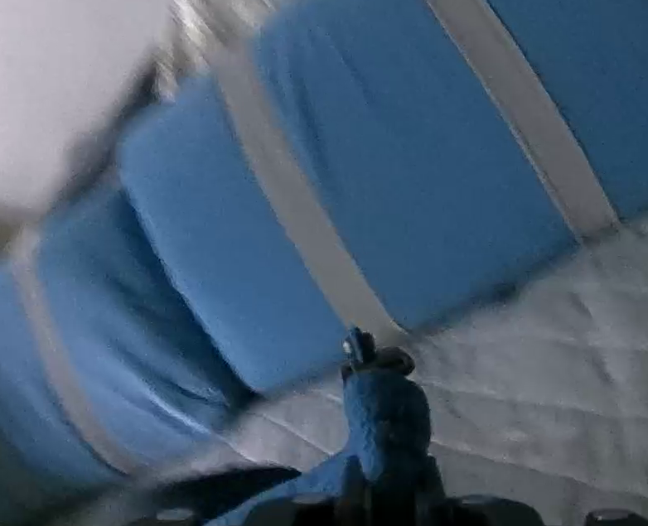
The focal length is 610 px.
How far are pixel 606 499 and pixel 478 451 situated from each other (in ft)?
0.38

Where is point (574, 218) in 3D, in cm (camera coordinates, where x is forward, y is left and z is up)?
(47.2, -20.1, 3.9)

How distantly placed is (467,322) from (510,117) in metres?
0.18

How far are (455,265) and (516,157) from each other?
0.349ft

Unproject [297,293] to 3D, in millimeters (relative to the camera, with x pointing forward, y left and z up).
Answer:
(579, 24, -28)

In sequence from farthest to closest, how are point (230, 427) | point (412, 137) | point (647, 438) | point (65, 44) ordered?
point (65, 44) → point (230, 427) → point (412, 137) → point (647, 438)

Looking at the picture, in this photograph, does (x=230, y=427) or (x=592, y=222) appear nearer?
(x=592, y=222)

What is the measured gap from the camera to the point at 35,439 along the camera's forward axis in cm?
72.8

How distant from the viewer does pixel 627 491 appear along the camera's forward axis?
27.1 centimetres

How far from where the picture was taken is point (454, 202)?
501 millimetres

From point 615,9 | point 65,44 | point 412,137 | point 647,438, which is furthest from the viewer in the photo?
point 65,44

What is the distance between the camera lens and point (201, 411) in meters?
0.65

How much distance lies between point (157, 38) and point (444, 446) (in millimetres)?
738

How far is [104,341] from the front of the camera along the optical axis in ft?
2.19

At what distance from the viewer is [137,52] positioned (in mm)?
890

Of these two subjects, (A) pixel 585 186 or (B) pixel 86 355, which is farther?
(B) pixel 86 355

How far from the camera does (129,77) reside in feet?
2.99

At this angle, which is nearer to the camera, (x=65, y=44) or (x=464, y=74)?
(x=464, y=74)

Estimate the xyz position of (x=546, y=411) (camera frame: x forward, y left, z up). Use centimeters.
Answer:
(36.7, -14.1, -9.3)

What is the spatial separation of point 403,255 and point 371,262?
2.9 cm

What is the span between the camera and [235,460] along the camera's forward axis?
0.59m

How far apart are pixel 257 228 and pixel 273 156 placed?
0.07m

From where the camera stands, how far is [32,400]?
0.72 meters
